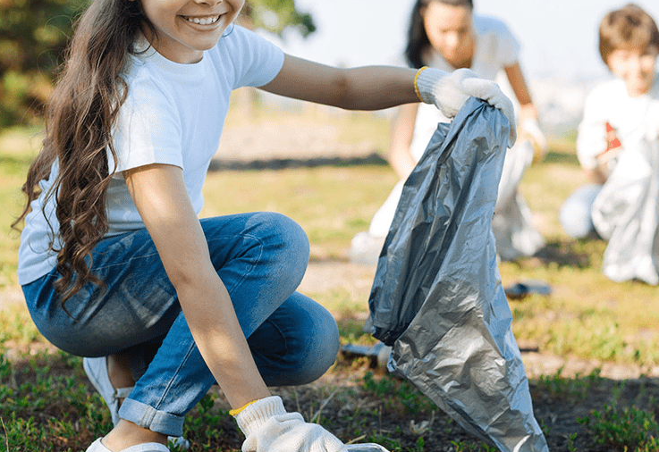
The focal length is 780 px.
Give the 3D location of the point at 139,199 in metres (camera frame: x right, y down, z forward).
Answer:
(-0.39, -0.05, 1.57)

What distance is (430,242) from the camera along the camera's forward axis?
190cm

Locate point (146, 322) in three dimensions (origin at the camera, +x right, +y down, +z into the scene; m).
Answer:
(-0.43, 0.23, 1.84)

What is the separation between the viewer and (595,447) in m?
2.10

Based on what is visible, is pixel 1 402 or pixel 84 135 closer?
pixel 84 135

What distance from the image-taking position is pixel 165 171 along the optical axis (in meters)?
1.55

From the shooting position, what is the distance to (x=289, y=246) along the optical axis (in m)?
1.81

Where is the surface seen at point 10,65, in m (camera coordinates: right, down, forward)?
(-4.35, -2.19, 10.47)

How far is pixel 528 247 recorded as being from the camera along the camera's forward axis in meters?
4.59

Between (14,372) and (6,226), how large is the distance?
337 cm

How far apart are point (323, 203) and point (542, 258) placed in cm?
289

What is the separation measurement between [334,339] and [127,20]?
0.94 metres

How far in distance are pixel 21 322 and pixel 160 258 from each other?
4.69ft

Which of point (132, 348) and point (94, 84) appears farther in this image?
point (132, 348)

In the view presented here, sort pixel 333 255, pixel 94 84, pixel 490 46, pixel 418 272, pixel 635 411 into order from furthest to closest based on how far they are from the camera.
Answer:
pixel 333 255
pixel 490 46
pixel 635 411
pixel 418 272
pixel 94 84

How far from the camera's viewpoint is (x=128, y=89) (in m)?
1.61

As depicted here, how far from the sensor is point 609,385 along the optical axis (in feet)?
8.55

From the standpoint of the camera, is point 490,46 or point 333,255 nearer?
point 490,46

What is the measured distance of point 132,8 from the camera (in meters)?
1.72

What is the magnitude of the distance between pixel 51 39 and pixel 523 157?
790cm

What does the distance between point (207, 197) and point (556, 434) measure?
19.5 feet

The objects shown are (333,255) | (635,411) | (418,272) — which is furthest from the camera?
(333,255)

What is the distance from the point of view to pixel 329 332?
6.54 ft
